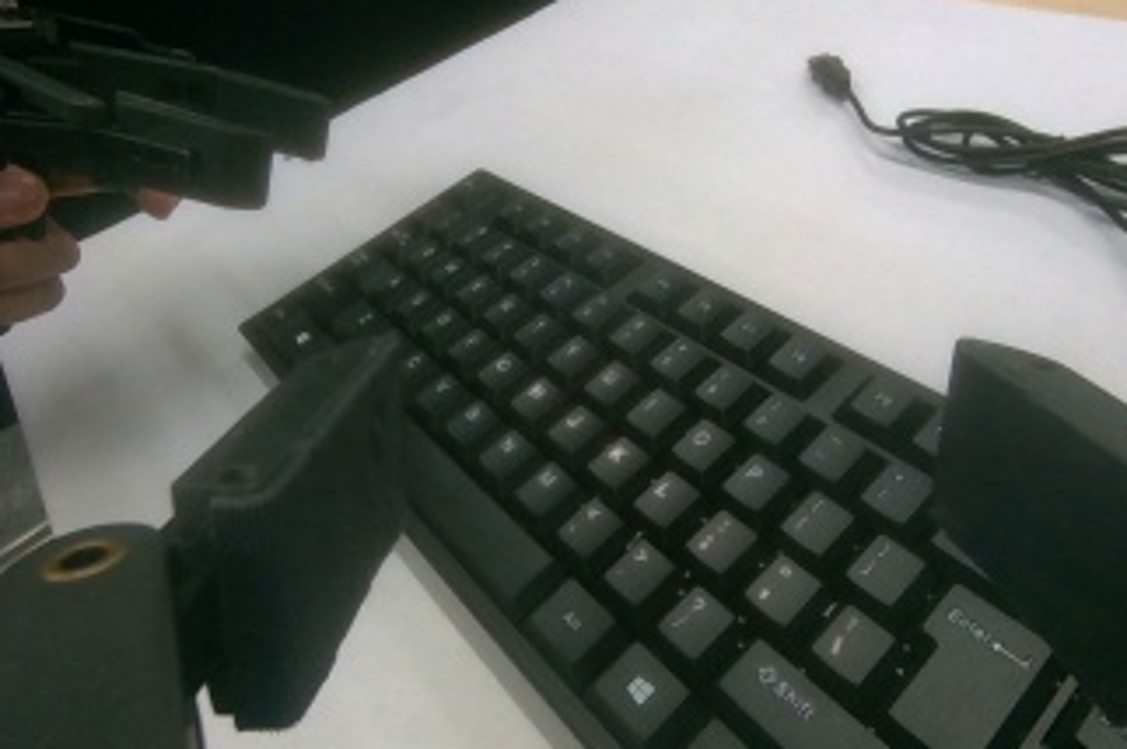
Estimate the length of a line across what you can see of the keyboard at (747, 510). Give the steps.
Actual size ≈ 12.5 cm
Edge pixels: (536, 685), (906, 379)
Apparent size = √((906 − 536)² + (685 − 379)²) = 480 px
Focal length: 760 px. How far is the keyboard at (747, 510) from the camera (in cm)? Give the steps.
Depth = focal length × actual size ÷ apparent size = 760 × 12.5 ÷ 480 = 19.8 cm
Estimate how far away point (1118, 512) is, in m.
0.071
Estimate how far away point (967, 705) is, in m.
0.150
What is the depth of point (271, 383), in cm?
30.0
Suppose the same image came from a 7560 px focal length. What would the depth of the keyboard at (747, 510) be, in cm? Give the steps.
Depth = focal length × actual size ÷ apparent size = 7560 × 12.5 ÷ 480 = 196.9 cm
